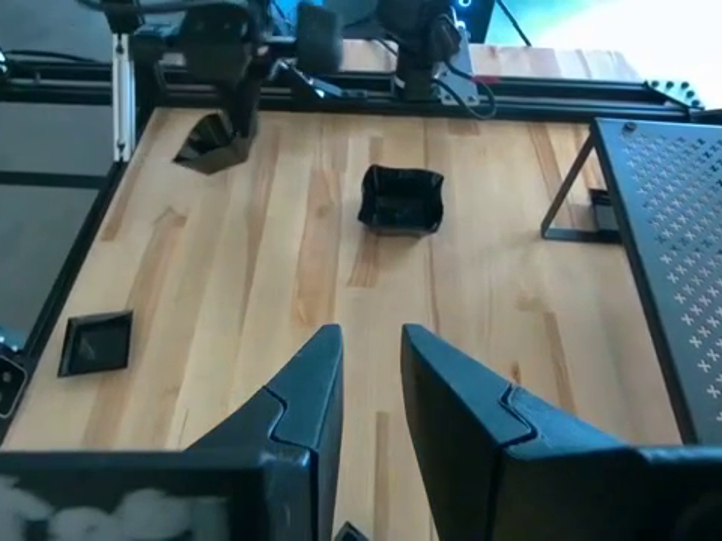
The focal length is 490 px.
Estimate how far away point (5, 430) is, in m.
0.42
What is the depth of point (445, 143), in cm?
63.4
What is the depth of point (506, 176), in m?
0.60
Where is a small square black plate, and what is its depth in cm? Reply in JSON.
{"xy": [95, 350], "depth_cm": 46.0}
